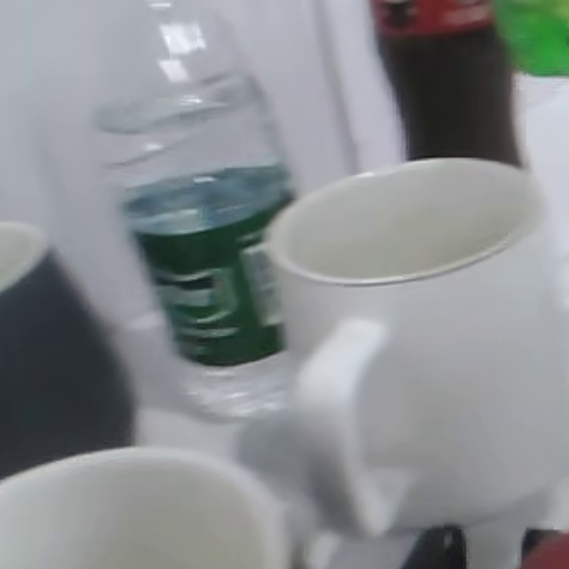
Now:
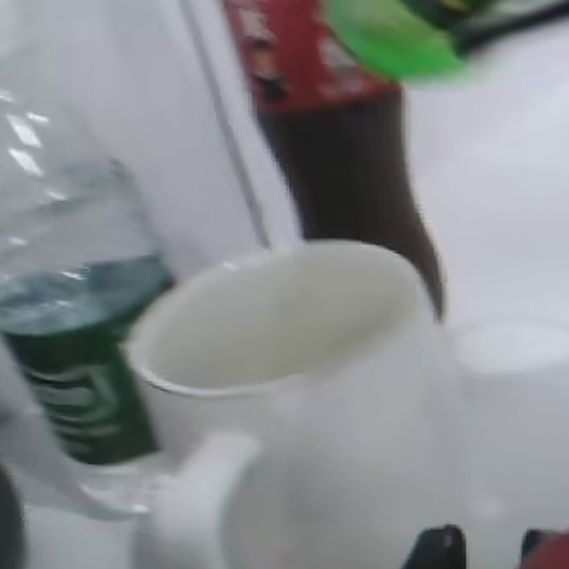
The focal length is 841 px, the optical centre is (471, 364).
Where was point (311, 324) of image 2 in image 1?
[424, 241]
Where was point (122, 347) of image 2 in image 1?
[246, 252]
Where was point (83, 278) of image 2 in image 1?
[216, 182]
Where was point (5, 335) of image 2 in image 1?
[137, 236]
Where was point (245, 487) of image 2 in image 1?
[371, 376]
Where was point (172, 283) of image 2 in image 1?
[292, 198]
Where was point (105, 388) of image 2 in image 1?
[228, 290]
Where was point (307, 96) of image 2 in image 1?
[431, 22]
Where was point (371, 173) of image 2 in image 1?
[481, 105]
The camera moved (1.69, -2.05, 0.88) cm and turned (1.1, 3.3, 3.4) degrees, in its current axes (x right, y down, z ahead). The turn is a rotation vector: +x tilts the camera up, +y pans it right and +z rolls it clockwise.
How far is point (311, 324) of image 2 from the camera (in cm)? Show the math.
Match in image 1: (424, 241)
Lens distortion: small
With the camera's turn undone = (424, 241) rotated by (-1.1, -3.3, -3.4) degrees = (369, 261)
Shift in y = 261 - 324 = -63 px
Pixels from centre = 261 - 364 = -103 px
Depth = (focal length × move down - pixels from centre × move ahead) / shift = (841 × (-2.05) - (-103) × 0.88) / (-63) = (-1724.05 - (-90.64)) / (-63) = -1633.41 / (-63) = 25.9 cm
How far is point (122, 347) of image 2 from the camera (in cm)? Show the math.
Match in image 1: (246, 252)
Lens distortion: small
With the camera's turn undone = (246, 252) rotated by (-1.1, -3.3, -3.4) degrees = (188, 282)
Shift in x = 188 - 122 = 66 px
Pixels from centre = 188 - 471 = -283 px
Depth = (focal length × move right - pixels from centre × move ahead) / shift = (841 × 1.69 - (-283) × 0.88) / 66 = (1421.29 - (-249.04)) / 66 = 1670.33 / 66 = 25.3 cm
